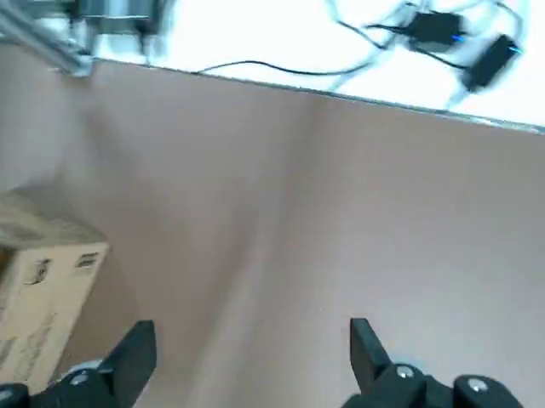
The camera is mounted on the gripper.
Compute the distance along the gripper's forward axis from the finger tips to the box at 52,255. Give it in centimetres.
approximately 31.6 cm
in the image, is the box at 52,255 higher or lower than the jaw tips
higher
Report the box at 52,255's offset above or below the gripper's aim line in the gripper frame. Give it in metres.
0.055 m down
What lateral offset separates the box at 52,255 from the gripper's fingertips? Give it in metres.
0.315 m left
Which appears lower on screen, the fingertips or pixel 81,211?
the fingertips
